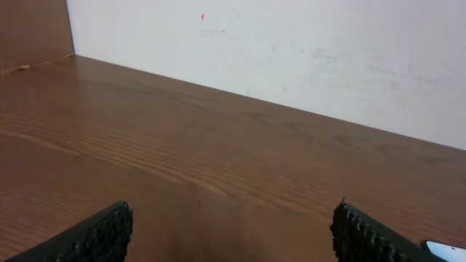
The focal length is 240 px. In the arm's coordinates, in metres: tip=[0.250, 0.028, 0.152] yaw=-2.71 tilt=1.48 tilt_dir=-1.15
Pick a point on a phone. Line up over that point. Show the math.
Phone: pixel (439, 251)
Going straight down, the gripper lands: below the image
Offset right in the image ≈ 0.297 m
Offset up in the image ≈ 0.113 m
Image right, in the arm's axes = (cos(yaw), sin(yaw)) = (cos(-2.71), sin(-2.71)) = (-0.908, -0.418)
Image up, in the arm's axes = (-sin(yaw), cos(yaw)) = (0.418, -0.908)
Move = offset right × image right + offset up × image up = 0.297 × (-0.908, -0.418) + 0.113 × (0.418, -0.908) = (-0.222, -0.227) m
New position = tip + move = (0.250, 0.028) + (-0.222, -0.227) = (0.028, -0.199) m
Length of the move = √((-0.222)² + (-0.227)²) = 0.318 m
Lined up before the move (within 0.02 m)? 0.318 ≥ 0.02, so no
